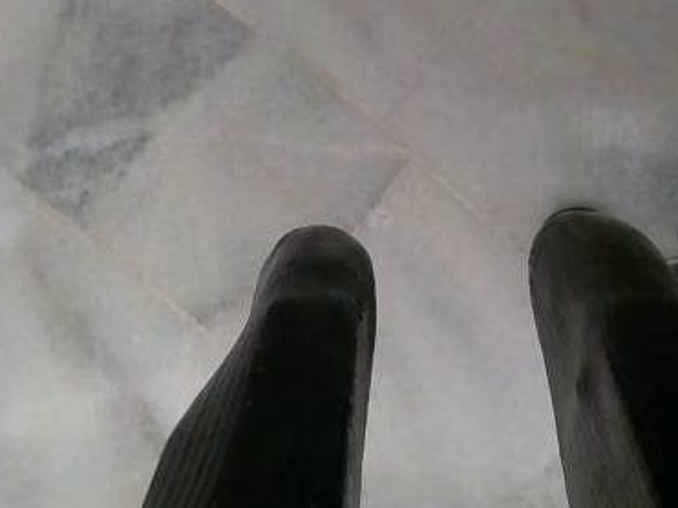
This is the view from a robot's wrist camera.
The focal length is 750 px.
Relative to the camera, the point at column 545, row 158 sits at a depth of 59 centimetres.
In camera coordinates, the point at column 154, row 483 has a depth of 7 centimetres.
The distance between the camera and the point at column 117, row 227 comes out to 70 centimetres.
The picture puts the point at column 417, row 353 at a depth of 64 centimetres.
